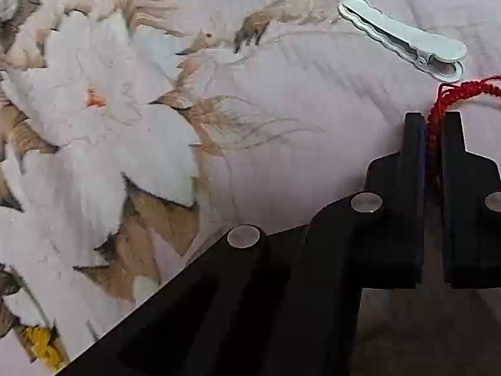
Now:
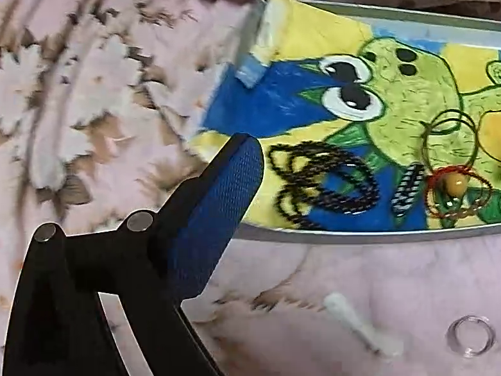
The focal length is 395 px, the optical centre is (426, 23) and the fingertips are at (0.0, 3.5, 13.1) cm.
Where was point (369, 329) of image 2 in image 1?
[410, 32]
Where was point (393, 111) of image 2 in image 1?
out of view
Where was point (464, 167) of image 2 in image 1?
out of view
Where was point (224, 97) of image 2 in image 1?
out of view
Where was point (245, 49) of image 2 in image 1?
out of view
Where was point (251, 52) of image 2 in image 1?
out of view
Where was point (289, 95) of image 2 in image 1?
out of view
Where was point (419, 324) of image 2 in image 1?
[485, 16]
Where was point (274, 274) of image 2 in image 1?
out of view
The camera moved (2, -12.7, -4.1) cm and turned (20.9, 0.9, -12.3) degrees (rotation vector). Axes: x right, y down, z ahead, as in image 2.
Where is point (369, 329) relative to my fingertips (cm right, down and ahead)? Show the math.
Match in image 1: (410, 32)
Lens distortion: too large to triangulate
Depth ~ 18.3 cm
Right of the camera ~ -3.4 cm
Down from the camera ~ 18.4 cm
From the fingertips = (right, down, depth) - fingertips = (-3.4, 18.4, 18.3) - (0.0, 3.5, 13.1) = (-3.4, 14.9, 5.2) cm
Would the fingertips close on that exact spot? no
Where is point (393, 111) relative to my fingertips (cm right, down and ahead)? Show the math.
Match in image 1: out of view, so can't triangulate
Depth ~ 35.2 cm
Right of the camera ~ -3.0 cm
Down from the camera ~ 8.0 cm
From the fingertips = (right, down, depth) - fingertips = (-3.0, 8.0, 35.2) - (0.0, 3.5, 13.1) = (-3.0, 4.5, 22.1) cm
Would the fingertips close on that exact spot? no
